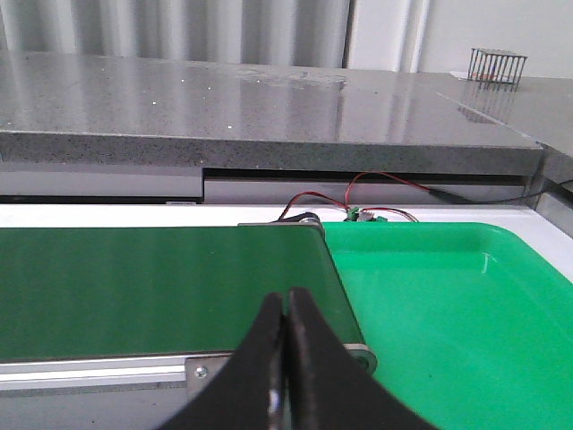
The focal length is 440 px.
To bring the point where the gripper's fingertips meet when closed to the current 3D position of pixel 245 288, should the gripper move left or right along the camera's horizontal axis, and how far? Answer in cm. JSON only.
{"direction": "left", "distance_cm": 3.2}

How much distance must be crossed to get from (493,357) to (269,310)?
0.975ft

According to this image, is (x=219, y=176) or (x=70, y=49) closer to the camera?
(x=219, y=176)

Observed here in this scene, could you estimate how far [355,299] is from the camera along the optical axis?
1.282ft

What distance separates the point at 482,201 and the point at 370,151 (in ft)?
0.578

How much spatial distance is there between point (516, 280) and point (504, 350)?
9.5 cm

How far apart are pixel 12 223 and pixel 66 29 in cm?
61.1

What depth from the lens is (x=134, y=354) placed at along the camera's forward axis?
0.250 m

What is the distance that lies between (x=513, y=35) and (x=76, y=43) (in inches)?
36.98

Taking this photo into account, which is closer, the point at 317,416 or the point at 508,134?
the point at 317,416

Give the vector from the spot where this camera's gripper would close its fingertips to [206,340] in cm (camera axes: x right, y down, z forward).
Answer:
(-5.0, 4.9, 14.4)

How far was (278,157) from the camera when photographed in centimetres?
49.1

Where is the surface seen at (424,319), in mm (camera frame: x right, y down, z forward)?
(114, 96, 371)

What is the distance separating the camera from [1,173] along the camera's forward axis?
0.489 meters

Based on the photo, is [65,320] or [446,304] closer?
[65,320]

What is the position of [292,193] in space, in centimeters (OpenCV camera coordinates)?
(0.3, -1.5, 52.6)

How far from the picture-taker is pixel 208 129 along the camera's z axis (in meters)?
0.504

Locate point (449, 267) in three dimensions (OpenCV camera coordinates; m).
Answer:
(0.159, 0.062, 0.438)

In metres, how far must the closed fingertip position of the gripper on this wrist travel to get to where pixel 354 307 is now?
0.276

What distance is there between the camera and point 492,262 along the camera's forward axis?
1.442 ft

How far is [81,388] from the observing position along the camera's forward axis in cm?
24.8

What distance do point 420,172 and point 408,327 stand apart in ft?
0.702

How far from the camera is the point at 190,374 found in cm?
25.2

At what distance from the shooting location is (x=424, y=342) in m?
0.349

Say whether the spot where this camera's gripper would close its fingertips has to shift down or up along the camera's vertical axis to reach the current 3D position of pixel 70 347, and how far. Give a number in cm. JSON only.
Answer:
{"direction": "down", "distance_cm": 4.9}

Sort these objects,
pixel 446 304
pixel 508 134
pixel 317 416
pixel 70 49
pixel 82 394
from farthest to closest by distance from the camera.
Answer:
1. pixel 70 49
2. pixel 508 134
3. pixel 446 304
4. pixel 82 394
5. pixel 317 416

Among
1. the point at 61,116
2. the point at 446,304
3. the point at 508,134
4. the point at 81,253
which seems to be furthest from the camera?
the point at 508,134
